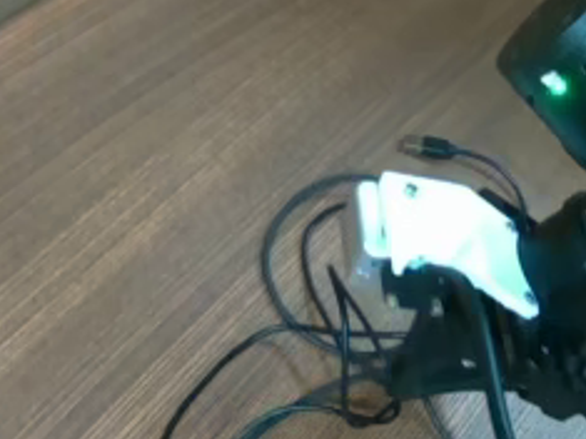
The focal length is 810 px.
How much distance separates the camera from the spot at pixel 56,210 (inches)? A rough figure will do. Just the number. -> 19
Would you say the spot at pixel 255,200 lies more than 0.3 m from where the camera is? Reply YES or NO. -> YES
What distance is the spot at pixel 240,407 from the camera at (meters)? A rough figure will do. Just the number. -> 0.42
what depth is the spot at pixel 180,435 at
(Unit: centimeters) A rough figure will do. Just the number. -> 41
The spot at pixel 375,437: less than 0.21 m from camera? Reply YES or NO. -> NO
